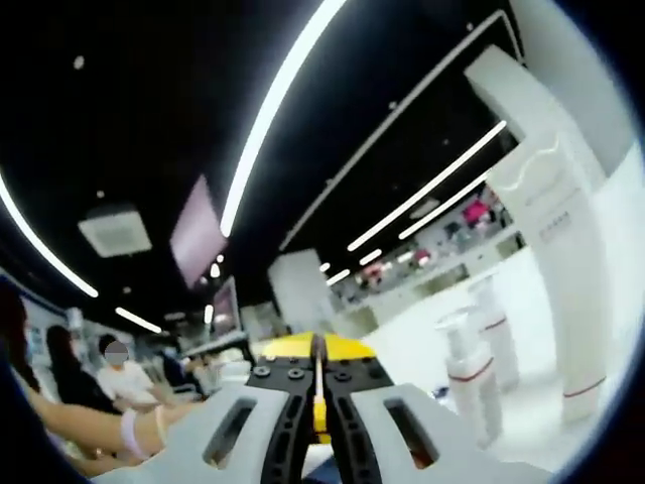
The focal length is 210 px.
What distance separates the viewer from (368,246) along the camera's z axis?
521.9cm

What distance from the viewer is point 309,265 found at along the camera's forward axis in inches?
194.16

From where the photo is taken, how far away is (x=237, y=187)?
7.618 ft

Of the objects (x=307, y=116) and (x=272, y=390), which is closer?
(x=272, y=390)

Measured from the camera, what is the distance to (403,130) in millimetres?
2641

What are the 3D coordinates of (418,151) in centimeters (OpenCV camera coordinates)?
(166.5, -153.0, 315.3)

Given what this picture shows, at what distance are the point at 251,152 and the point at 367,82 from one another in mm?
1481

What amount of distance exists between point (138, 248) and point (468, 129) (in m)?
5.672

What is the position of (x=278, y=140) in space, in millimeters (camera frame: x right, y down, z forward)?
(-507, -1208, 2333)

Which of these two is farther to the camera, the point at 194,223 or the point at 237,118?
the point at 237,118

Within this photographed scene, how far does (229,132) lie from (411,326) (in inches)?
90.87

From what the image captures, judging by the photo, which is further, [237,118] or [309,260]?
[309,260]

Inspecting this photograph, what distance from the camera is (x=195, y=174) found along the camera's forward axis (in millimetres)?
2163

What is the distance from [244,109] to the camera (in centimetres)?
173.2

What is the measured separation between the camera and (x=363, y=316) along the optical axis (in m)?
3.095

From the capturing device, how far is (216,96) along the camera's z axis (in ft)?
4.805

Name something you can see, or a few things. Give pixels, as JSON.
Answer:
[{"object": "white counter", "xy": [615, 252]}, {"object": "tall white tube", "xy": [564, 252]}]

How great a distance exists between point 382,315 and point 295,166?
241.2 cm
